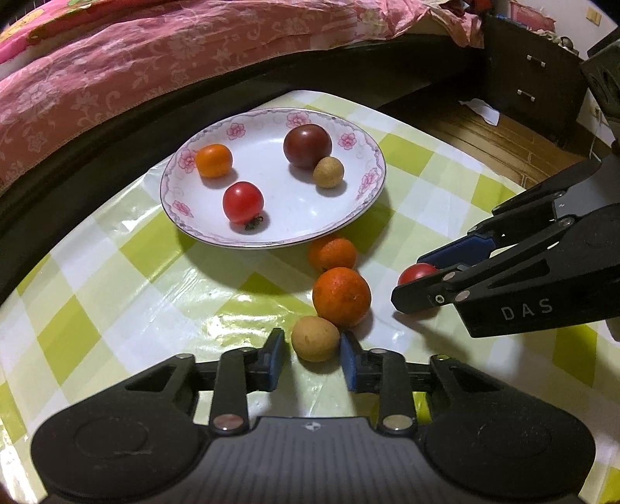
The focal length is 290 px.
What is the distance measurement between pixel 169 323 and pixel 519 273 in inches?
7.54

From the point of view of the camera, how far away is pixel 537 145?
87.1 centimetres

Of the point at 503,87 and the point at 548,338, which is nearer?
the point at 548,338

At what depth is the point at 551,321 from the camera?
0.227 ft

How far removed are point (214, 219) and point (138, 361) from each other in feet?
0.387

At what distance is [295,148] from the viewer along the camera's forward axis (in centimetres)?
22.0

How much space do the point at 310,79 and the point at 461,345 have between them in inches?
15.24

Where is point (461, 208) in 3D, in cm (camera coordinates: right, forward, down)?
(13.4, 22.9, -5.3)

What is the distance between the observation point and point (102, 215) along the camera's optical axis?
21.2 cm

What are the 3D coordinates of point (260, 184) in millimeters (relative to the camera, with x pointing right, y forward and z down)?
(-44, 235, -71)

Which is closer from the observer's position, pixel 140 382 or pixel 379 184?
pixel 140 382

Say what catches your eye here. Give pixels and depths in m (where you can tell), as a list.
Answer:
- tan longan (315,338): 0.148 m
- white floral plate (267,237)
- pink quilt (155,70): 0.201 m
- red tomato (417,273)
- dark drawer cabinet (531,74)

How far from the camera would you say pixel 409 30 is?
45.1 centimetres

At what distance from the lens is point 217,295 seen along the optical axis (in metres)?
0.184

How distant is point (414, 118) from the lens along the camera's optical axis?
87.6 cm

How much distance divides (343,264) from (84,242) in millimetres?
225

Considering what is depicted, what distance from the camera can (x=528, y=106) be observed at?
890mm

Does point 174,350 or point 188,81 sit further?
point 188,81
